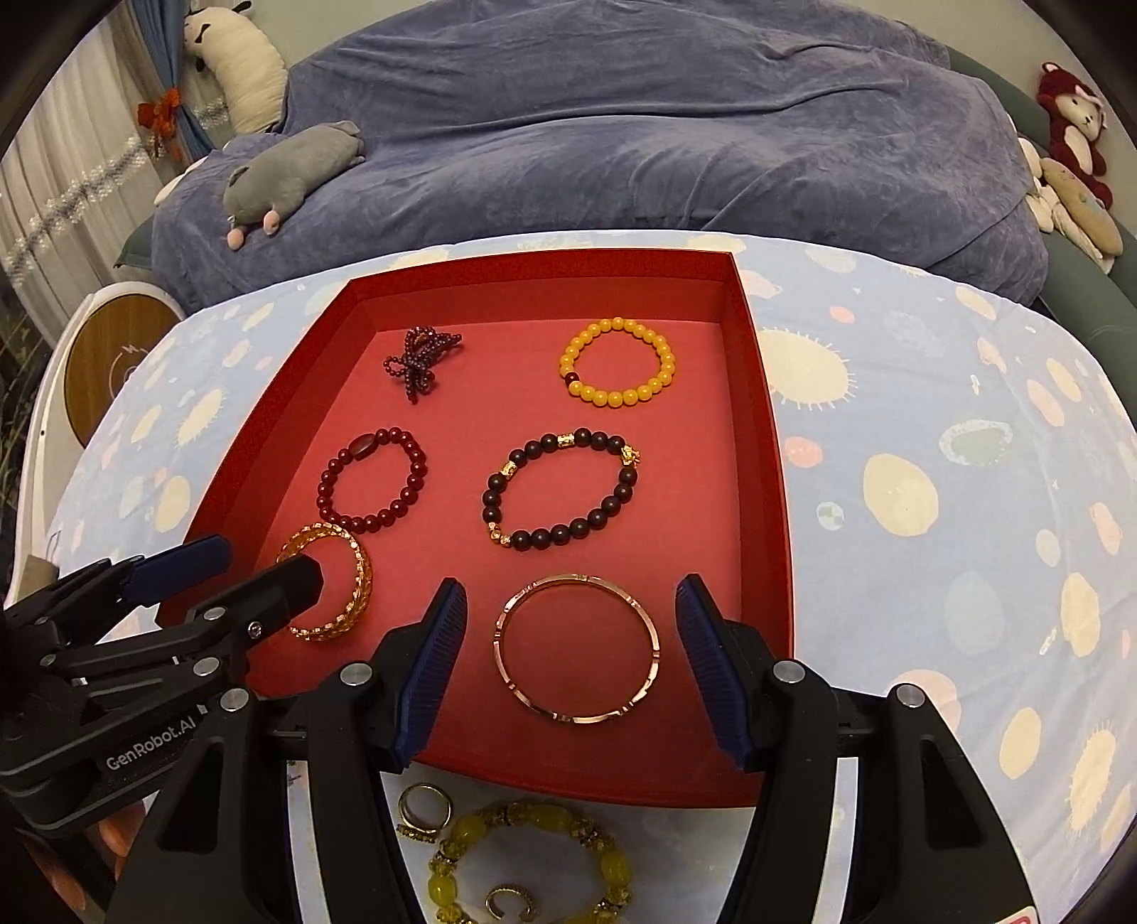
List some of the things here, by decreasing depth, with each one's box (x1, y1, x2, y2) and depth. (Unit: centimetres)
gray plush toy: [222, 121, 365, 251], 66.5 cm
red cardboard box: [188, 249, 792, 807], 25.4 cm
dark bead bundle: [384, 326, 462, 404], 24.9 cm
dark red bead bracelet: [317, 427, 428, 534], 21.8 cm
yellow bead bracelet: [559, 317, 676, 409], 21.3 cm
gold bangle: [276, 522, 373, 642], 16.8 cm
gold ring: [397, 783, 453, 843], 11.8 cm

